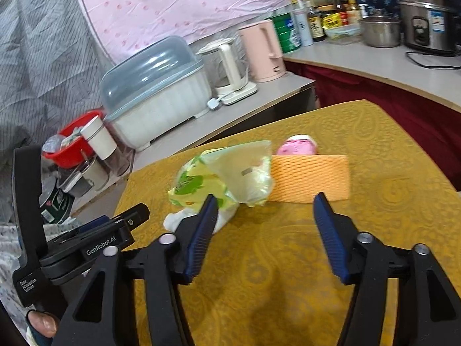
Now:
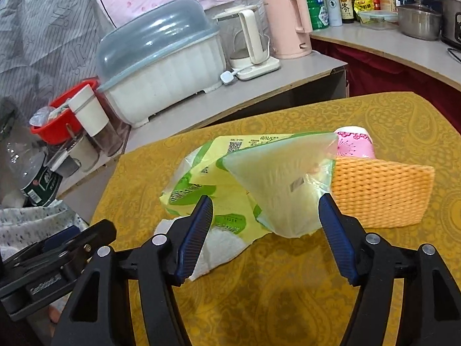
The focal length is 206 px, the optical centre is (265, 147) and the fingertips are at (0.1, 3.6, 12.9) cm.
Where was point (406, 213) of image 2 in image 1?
[333, 190]
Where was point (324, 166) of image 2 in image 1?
[264, 160]
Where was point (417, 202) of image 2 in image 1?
[338, 181]
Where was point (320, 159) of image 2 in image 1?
[261, 156]
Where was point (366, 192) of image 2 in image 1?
[299, 177]
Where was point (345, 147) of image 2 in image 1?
[291, 150]
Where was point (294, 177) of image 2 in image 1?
[243, 167]
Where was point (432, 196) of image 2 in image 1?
[363, 178]
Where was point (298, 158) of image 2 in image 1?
[244, 156]
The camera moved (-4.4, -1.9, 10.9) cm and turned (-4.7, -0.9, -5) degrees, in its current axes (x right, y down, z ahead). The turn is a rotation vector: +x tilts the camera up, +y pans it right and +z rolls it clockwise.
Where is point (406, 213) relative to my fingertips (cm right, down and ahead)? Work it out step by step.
Match in image 1: (333, 190)
Lens distortion: too large to triangulate
Estimated depth ~ 15.5 cm
Right of the camera ~ 13.5 cm
Down from the camera ~ 6.3 cm
Offset = (right, down, depth) - fingertips = (13.5, 6.3, 15.5) - (0.1, 3.6, 12.9) = (13.4, 2.7, 2.6) cm
Is that point where the fingertips would close? no
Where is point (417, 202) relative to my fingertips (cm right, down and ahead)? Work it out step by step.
Match in image 1: (338, 181)
Lens distortion: too large to triangulate
Estimated depth ~ 14.8 cm
Right of the camera ~ 14.1 cm
Down from the camera ~ 5.1 cm
Offset = (right, down, depth) - fingertips = (14.1, 5.1, 14.8) - (0.1, 3.6, 12.9) = (14.0, 1.5, 1.9) cm
Is that point where the fingertips would close? no
